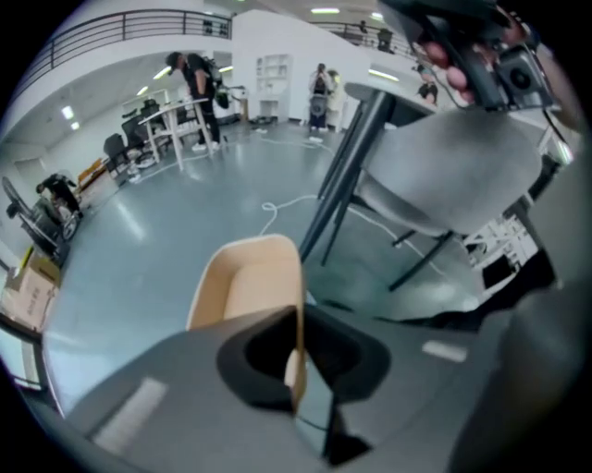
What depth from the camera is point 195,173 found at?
1235 millimetres

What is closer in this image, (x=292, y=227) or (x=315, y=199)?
(x=292, y=227)

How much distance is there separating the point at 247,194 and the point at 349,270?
91.6 cm

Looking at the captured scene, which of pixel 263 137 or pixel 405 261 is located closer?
pixel 405 261

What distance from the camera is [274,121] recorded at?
112.44 inches

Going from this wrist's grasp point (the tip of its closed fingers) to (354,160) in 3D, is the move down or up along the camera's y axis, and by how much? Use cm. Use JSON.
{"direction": "up", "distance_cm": 21.5}

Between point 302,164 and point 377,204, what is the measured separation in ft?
4.124

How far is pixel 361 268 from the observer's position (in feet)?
2.391

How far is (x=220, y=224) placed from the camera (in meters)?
0.836

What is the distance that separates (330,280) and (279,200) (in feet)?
2.230

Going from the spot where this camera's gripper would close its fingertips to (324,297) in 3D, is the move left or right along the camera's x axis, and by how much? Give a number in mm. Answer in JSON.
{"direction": "right", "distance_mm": 113}

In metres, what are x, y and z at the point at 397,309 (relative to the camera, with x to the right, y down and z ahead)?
(0.514, 0.374, 0.589)

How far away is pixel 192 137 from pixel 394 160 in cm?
392.8

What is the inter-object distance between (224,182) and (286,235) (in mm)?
841

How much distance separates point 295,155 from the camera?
1.592 m

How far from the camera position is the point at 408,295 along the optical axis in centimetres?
63.5

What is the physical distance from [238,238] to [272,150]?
58.52 inches

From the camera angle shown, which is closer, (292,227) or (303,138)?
(292,227)

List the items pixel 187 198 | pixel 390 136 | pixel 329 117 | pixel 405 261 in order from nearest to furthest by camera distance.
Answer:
pixel 390 136, pixel 405 261, pixel 187 198, pixel 329 117

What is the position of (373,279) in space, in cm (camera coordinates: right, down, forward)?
(40.8, 22.5, 69.1)

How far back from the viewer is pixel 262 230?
82.9 cm

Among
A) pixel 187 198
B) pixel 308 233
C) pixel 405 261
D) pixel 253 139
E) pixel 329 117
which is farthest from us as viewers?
pixel 329 117

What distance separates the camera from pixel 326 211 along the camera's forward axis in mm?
347

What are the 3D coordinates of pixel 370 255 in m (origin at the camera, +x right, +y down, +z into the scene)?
(0.437, 0.104, 0.788)

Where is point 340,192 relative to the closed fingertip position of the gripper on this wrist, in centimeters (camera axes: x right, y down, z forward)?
(9.1, -16.1, 20.0)

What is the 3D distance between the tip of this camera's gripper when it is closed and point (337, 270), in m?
0.648

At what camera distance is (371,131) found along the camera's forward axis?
0.207 m
